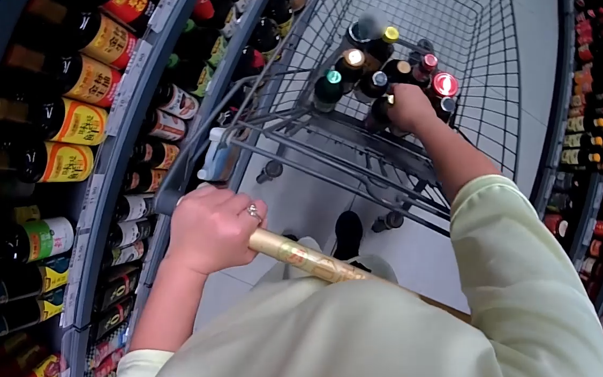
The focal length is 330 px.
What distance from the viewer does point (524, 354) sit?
13.5cm

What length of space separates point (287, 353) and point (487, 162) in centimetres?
32.1

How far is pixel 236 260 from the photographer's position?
34.8 cm

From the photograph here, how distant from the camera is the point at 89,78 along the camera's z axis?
0.374m

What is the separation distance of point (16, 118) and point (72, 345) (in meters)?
0.496

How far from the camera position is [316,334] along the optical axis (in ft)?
0.630

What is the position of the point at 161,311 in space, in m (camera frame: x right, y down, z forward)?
(-0.149, 0.129, 0.311)

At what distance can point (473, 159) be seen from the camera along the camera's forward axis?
1.201ft

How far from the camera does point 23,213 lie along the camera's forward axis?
1.456 ft

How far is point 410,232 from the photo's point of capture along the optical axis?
1.261 metres

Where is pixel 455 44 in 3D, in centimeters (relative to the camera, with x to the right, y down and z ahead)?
(46.4, -44.4, 84.3)

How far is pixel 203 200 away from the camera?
0.330 m

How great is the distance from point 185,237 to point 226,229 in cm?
5.1

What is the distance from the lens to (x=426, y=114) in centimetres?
43.2

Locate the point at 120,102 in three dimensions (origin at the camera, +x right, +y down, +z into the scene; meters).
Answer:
(-0.288, -0.150, 0.465)
